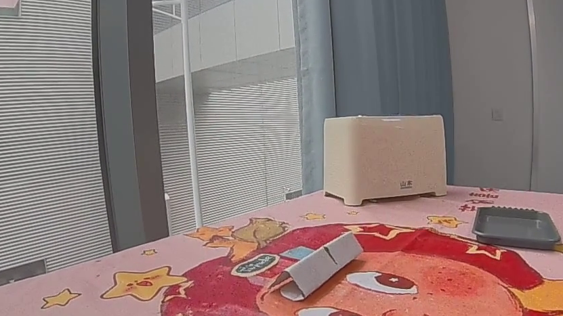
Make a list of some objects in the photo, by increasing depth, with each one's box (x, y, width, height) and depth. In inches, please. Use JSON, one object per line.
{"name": "dark gray tray", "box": [472, 207, 89, 43], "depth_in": 16.0}
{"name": "beige toaster", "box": [324, 115, 122, 91], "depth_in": 24.2}

